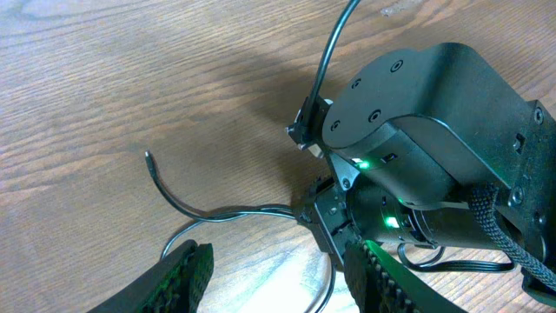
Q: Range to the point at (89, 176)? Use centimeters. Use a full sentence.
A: The point at (89, 176) appears at a camera distance of 31.7 centimeters.
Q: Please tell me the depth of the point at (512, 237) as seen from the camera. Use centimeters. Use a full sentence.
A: Relative to the camera, the point at (512, 237) sits at a depth of 11.6 centimeters.
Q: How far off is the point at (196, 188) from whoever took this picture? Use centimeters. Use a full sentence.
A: The point at (196, 188) has a depth from the camera of 32.0 centimeters.
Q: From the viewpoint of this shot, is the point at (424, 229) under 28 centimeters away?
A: Yep
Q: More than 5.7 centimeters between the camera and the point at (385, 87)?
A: Yep
